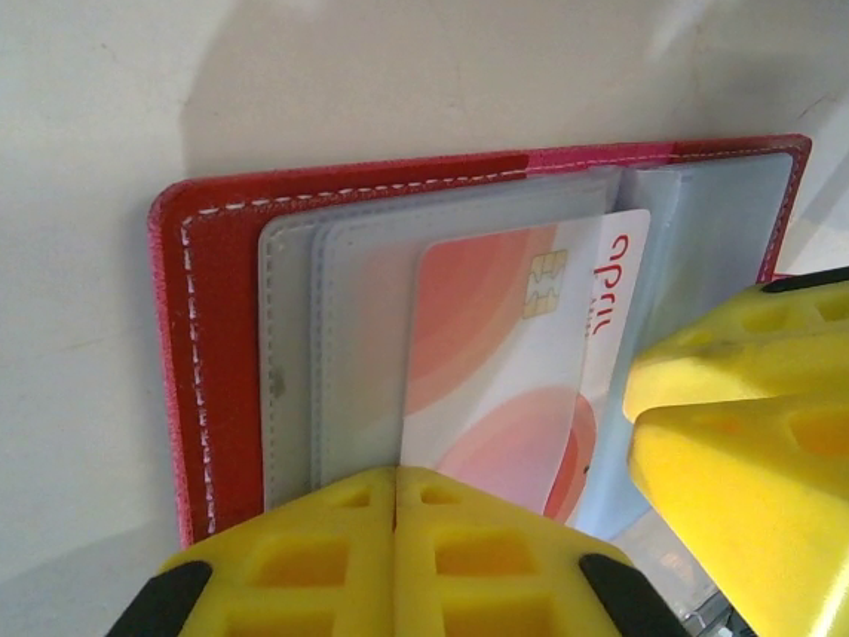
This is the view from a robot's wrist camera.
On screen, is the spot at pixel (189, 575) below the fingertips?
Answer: yes
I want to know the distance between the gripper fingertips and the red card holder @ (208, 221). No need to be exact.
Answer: 55 mm
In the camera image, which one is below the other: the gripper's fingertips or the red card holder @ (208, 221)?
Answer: the gripper's fingertips
